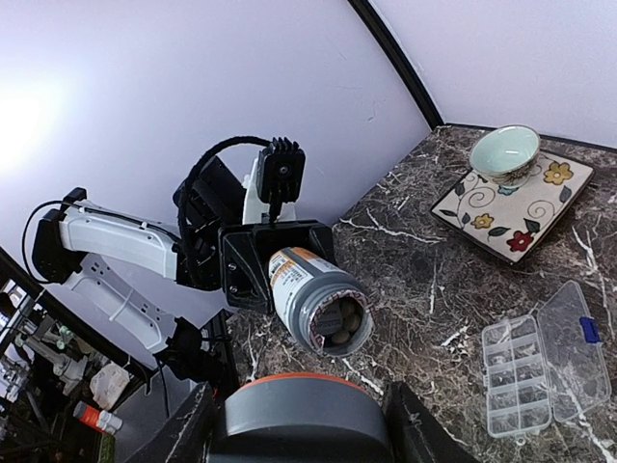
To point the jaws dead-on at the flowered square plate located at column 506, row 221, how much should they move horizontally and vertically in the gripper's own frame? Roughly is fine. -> Right 30 cm and down 8 cm
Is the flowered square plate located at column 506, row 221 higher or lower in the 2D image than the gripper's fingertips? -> Higher
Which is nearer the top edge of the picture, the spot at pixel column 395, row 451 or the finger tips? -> The finger tips
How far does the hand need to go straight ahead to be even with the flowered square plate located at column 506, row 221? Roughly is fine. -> 32 cm
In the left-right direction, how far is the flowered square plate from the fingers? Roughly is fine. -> Right 30 cm
